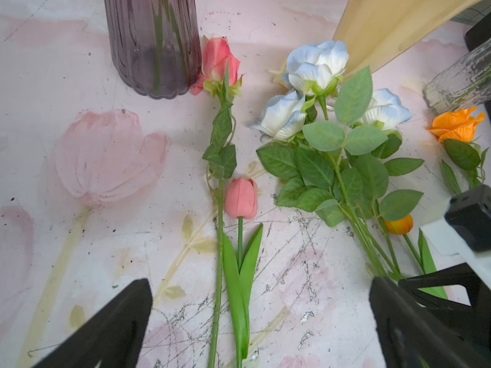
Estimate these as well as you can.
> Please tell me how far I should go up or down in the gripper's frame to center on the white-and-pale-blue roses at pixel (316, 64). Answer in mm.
It's 59 millimeters up.
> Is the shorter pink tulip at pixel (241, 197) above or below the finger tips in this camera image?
In the camera image, the shorter pink tulip at pixel (241, 197) is above the finger tips.
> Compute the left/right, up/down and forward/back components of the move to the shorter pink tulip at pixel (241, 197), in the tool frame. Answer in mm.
Move the gripper 20 millimeters to the left, 59 millimeters down and 145 millimeters forward.
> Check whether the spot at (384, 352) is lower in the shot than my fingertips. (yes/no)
Yes.
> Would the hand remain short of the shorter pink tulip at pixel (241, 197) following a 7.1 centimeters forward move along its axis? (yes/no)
yes
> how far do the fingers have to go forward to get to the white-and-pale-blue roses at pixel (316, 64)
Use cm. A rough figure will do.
That'd be 21 centimeters.
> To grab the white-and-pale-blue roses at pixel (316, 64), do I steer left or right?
Right.
